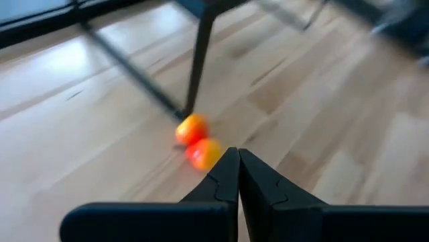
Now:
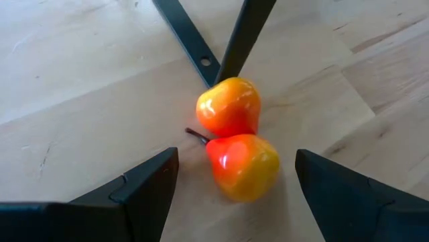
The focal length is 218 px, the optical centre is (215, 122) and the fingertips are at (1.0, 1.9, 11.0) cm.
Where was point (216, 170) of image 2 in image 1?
[193, 160]
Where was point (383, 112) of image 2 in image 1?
[272, 113]
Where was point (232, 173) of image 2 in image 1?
[200, 158]
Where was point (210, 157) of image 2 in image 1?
[188, 156]
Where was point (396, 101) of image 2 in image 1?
[278, 106]
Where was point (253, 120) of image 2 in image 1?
[205, 132]
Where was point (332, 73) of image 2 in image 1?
[241, 99]
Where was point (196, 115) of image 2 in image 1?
[176, 137]
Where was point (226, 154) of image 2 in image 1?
[196, 150]
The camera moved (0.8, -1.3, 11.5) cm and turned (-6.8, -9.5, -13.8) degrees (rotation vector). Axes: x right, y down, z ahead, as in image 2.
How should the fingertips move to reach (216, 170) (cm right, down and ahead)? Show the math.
In image 1: (193, 160)
Lens distortion: small
Without the rotation = (193, 160) rotated by (6.8, 9.5, 13.8) degrees = (224, 132)
Disparity in y = 132 - 170 = -38 px
Pixels from centre = 132 - 122 = 10 px
Depth = (focal length * move down - pixels from centre * move ahead) / disparity = (218 * (-1.3) - 10 * 11.5) / (-38) = (-283.4 - 115) / (-38) = -398.4 / (-38) = 10.5 cm
Right of the camera = (x - centre x) * depth / focal length = (216 - 215) * 10.5 / 218 = 0.0 cm
Down from the camera = (y - centre y) * depth / focal length = (170 - 122) * 10.5 / 218 = 2.3 cm
Offset = (right, down, depth) - fingertips = (0.0, 2.3, 10.5) - (1.0, 1.9, 11.0) = (-1.0, 0.4, -0.5) cm
Between the fingers? yes
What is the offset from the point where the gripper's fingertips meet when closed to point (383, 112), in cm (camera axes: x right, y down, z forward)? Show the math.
In image 1: (272, 113)
Lens distortion: small
Without the rotation = (272, 113) rotated by (6.8, 9.5, 13.8) degrees = (317, 105)
Disparity in x = 317 - 383 = -66 px
Pixels from centre = 317 - 215 = 102 px
Depth = (focal length * move right - pixels from centre * move ahead) / disparity = (218 * 0.8 - 102 * 11.5) / (-66) = (174.4 - 1173) / (-66) = -998.6 / (-66) = 15.1 cm
Right of the camera ~ 11.8 cm
Down from the camera ~ -0.7 cm
Offset = (right, down, depth) - fingertips = (11.8, -0.7, 15.1) - (1.0, 1.9, 11.0) = (10.8, -2.6, 4.1) cm
Between the fingers? no
